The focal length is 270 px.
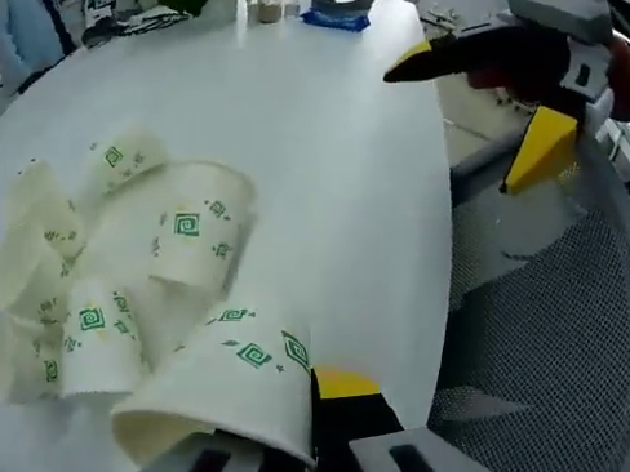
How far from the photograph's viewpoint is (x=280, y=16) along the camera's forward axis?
1.839 ft

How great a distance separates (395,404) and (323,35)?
0.681 m

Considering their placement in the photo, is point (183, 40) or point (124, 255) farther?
point (183, 40)

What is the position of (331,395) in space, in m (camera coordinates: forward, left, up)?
(0.080, -0.006, -0.053)

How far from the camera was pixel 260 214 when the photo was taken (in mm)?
239

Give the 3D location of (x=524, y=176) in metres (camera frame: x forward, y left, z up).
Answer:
(0.091, -0.092, 0.026)

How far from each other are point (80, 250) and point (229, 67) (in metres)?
0.365

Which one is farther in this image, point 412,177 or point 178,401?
point 412,177

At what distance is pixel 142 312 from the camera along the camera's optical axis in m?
0.180

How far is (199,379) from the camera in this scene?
0.193 feet

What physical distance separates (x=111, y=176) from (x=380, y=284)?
26.8 centimetres

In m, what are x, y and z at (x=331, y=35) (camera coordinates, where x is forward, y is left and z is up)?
(0.511, -0.043, 0.469)

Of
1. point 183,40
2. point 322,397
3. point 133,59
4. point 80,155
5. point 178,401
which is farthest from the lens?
point 183,40

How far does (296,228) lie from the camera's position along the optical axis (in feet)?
0.775

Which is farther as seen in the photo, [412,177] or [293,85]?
[293,85]

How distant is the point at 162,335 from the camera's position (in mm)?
174

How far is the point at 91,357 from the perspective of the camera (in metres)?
0.102

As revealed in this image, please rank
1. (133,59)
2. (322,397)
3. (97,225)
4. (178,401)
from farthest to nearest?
1. (133,59)
2. (97,225)
3. (322,397)
4. (178,401)

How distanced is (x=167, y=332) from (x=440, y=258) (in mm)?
245

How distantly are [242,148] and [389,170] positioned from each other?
0.162 m

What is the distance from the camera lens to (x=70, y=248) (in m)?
0.176

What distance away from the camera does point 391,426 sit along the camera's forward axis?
0.064 meters

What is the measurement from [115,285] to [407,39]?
2.728ft
